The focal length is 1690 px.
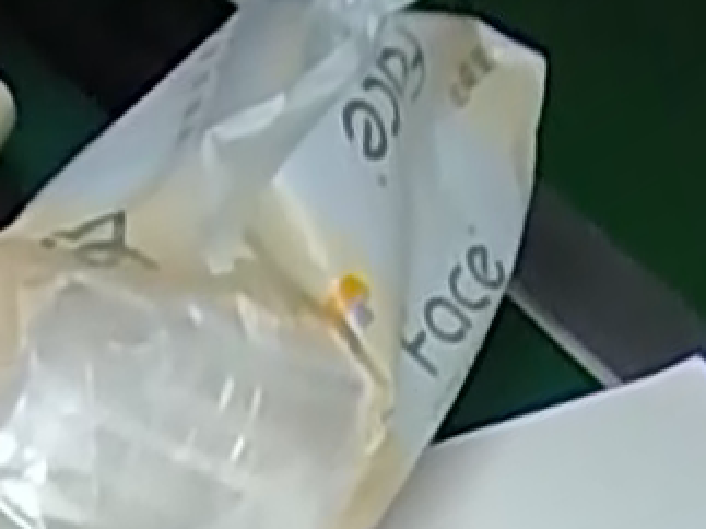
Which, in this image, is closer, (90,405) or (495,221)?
(90,405)

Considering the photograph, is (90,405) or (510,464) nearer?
(90,405)

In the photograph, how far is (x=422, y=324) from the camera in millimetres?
400

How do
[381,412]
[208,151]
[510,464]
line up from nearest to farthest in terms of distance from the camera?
1. [381,412]
2. [208,151]
3. [510,464]

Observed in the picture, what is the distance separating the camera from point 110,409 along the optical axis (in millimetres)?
375

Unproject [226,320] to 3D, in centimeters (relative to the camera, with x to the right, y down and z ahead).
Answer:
(-2.8, 1.2, 37.1)

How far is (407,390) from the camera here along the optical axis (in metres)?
0.39

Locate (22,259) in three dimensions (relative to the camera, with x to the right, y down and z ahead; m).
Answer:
(-0.074, -0.001, 0.373)

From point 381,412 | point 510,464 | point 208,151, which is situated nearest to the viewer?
point 381,412

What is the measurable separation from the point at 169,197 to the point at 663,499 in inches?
5.24

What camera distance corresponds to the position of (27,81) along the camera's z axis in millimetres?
523

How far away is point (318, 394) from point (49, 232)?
7.2 cm

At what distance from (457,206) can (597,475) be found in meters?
0.08

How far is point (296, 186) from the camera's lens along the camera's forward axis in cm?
36.4

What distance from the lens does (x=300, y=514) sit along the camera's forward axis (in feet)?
1.14

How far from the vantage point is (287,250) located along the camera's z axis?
1.165ft

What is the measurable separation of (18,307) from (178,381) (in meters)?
0.04

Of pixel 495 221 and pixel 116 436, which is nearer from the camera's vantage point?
pixel 116 436

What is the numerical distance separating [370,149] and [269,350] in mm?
50

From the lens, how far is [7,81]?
0.52m

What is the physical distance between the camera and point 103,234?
1.228 feet

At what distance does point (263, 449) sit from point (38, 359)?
61 mm

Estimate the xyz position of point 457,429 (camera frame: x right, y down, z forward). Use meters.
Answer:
(0.027, 0.042, 0.431)
